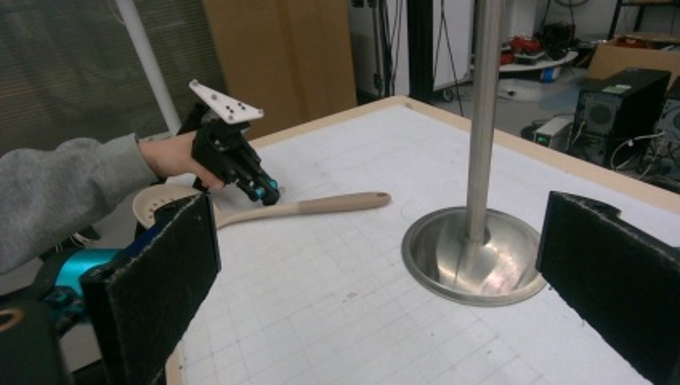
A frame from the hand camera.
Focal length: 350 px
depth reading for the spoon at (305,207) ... 0.456 meters
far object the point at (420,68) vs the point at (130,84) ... the point at (130,84)
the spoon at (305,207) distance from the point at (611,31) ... 3.945 meters
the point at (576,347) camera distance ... 0.264 meters
